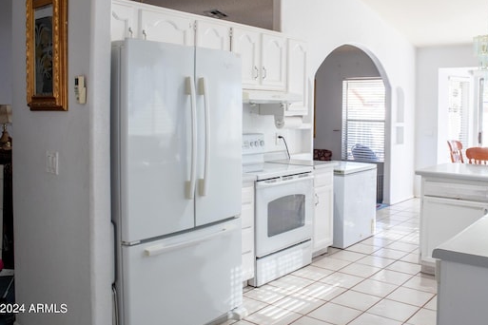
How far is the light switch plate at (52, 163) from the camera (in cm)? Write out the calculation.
Edges: (52, 151), (52, 174)
Real size ≈ 12.5 cm
Size in the image = 174 - 151 = 23 px
Focal length ≈ 470 px
Depth = focal length · real size / size in the image = 470 · 12.5 / 23 = 255.4 cm
